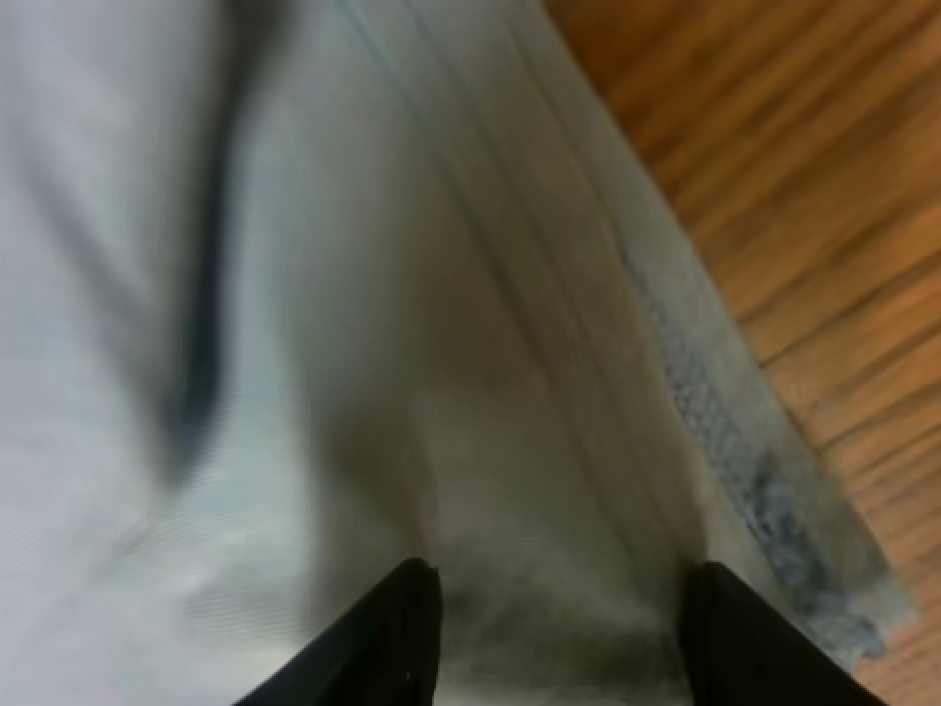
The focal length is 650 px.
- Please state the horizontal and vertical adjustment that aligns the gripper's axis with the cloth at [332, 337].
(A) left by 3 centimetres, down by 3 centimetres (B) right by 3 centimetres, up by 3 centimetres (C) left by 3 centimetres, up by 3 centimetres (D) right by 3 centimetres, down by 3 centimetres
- C
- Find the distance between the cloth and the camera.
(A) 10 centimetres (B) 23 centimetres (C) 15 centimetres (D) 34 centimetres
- A
